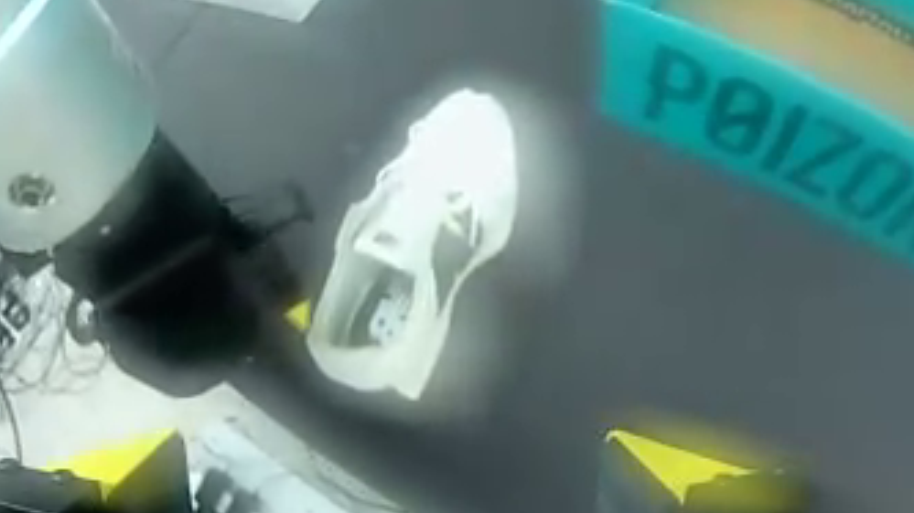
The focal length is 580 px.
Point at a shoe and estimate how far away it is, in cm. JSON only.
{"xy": [435, 218], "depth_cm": 44.7}
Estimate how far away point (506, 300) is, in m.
0.492
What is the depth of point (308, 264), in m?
0.557
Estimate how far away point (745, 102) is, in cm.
39.3
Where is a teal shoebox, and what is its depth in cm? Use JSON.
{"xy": [684, 86], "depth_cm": 42.5}
